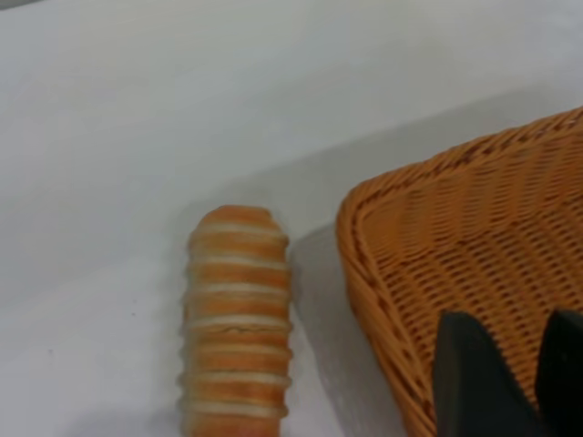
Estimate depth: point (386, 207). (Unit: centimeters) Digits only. 31.5
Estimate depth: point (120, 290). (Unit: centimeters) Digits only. 34.6
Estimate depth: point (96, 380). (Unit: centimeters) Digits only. 32.5
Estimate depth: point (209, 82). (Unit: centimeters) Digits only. 41.9
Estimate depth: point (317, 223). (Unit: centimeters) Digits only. 38.9
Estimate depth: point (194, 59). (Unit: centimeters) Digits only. 42.4
